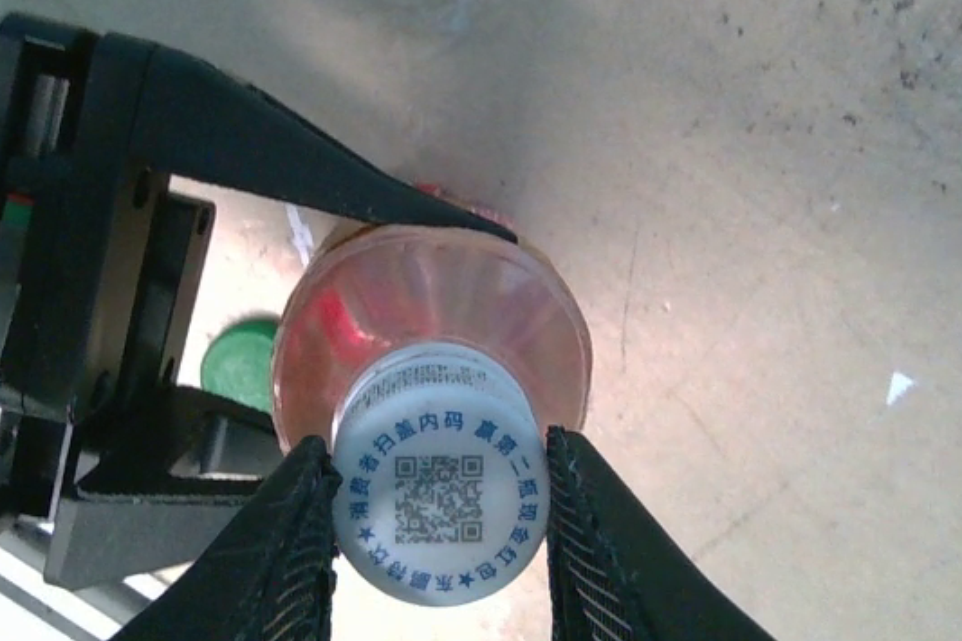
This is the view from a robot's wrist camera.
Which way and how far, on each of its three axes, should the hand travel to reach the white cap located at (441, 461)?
0.0 centimetres to the left, then 0.5 centimetres up, then 0.3 centimetres back.
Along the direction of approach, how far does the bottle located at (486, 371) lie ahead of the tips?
0.6 centimetres.
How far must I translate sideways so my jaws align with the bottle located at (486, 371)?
0.6 centimetres to the right.
